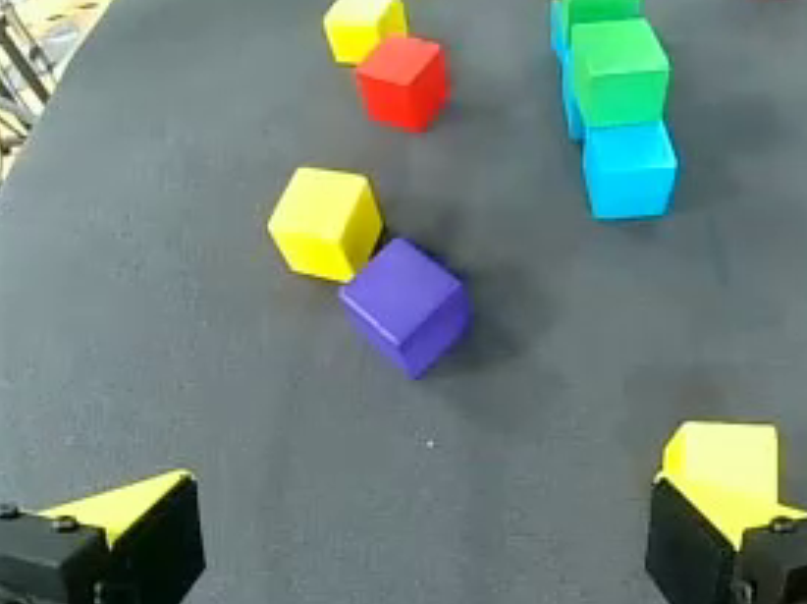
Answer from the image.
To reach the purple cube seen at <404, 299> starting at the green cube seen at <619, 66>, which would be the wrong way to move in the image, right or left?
right

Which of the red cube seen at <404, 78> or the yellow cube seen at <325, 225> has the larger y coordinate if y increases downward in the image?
the yellow cube

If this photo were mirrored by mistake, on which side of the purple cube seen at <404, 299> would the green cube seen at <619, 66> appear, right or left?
left

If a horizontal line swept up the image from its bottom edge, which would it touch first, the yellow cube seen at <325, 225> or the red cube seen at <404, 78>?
the yellow cube

